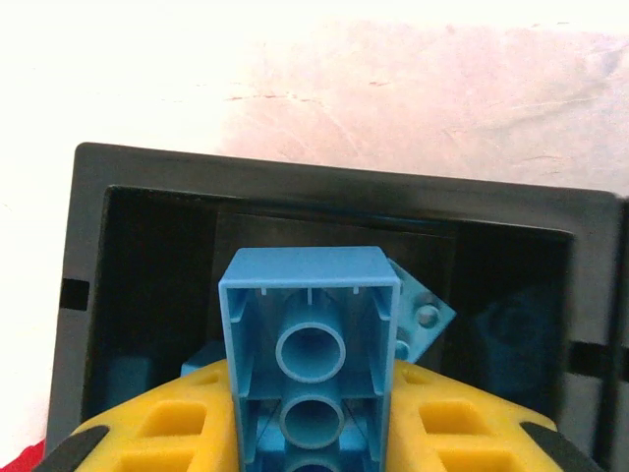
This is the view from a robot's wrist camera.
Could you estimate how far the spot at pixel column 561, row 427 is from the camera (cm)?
The camera is 8.1cm from the spot at pixel column 561, row 427.
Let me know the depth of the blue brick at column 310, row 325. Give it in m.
The camera is 0.071m from the blue brick at column 310, row 325.
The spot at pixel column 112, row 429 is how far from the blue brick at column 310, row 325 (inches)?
About 1.4in apart.
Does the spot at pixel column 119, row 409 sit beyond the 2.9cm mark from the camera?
yep
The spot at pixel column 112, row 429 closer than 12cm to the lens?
yep
